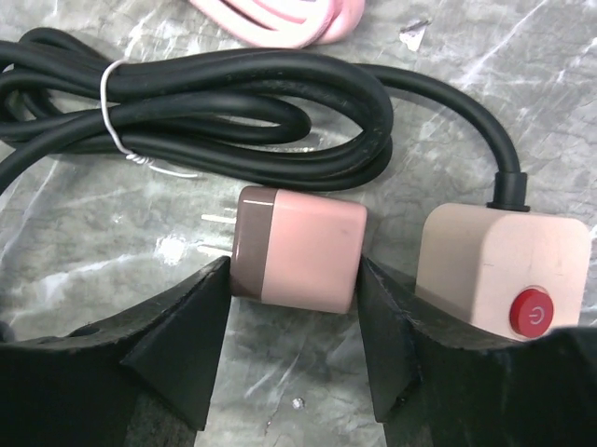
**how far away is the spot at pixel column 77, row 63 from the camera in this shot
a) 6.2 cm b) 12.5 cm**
b

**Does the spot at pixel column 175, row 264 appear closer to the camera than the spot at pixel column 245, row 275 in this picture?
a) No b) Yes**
a

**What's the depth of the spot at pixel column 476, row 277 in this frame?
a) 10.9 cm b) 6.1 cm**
a

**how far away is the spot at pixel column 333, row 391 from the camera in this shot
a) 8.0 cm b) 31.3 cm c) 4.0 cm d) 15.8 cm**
d

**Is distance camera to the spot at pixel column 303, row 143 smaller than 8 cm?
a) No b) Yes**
a

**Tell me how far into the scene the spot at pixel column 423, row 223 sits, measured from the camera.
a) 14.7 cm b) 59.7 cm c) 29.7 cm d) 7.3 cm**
a

